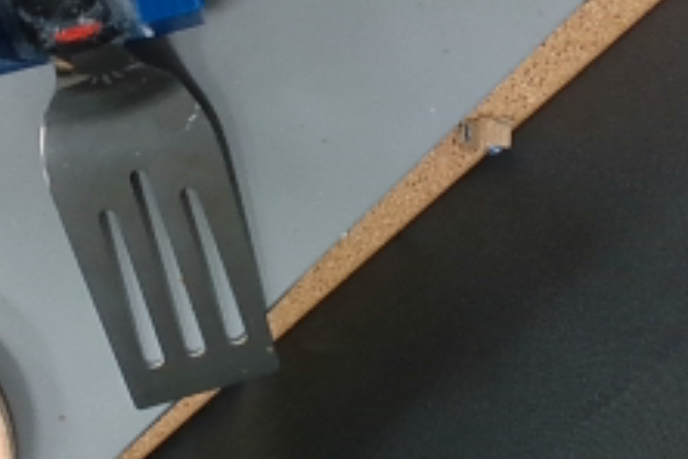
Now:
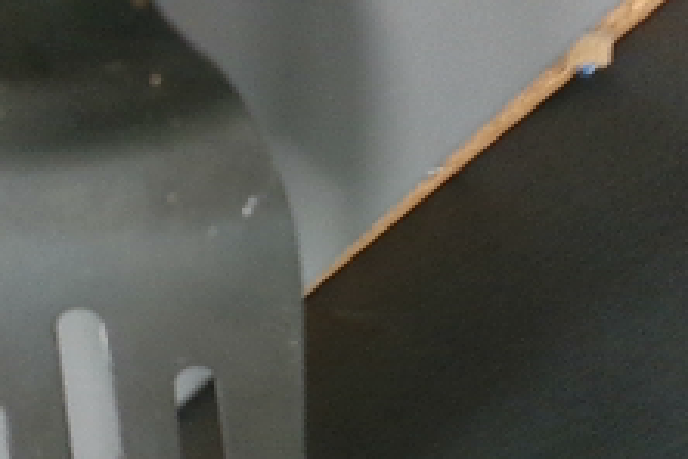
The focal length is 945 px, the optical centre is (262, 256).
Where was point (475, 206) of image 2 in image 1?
[413, 256]
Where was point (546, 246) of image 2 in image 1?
[461, 286]
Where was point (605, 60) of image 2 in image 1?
[507, 143]
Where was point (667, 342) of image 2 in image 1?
[537, 352]
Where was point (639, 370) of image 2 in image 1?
[518, 373]
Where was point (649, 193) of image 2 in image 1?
[533, 244]
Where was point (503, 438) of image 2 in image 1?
[424, 429]
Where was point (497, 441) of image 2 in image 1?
[420, 431]
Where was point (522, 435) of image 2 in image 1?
[437, 425]
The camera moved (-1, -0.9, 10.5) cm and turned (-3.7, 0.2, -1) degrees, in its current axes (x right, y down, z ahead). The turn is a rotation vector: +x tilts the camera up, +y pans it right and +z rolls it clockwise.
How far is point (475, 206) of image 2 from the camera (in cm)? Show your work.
Match in image 1: (413, 256)
Lens distortion: small
Without the rotation = (413, 256) rotated by (3.7, -0.2, 1) degrees = (410, 198)
Parallax in x = 410 - 475 = -65 px
Pixels from centre = 410 - 262 = 148 px
Depth = (focal length × move right - pixels from centre × move ahead) / parallax = (945 × (-1) - 148 × 10.5) / (-65) = (-945 - 1554) / (-65) = -2499 / (-65) = 38.4 cm
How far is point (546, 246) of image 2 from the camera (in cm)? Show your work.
Match in image 1: (461, 286)
Lens distortion: small
Without the rotation = (461, 286) rotated by (3.7, -0.2, 1) degrees = (458, 228)
Parallax in x = 458 - 546 = -88 px
Pixels from centre = 458 - 262 = 196 px
Depth = (focal length × move right - pixels from centre × move ahead) / parallax = (945 × (-1) - 196 × 10.5) / (-88) = (-945 - 2058) / (-88) = -3003 / (-88) = 34.1 cm
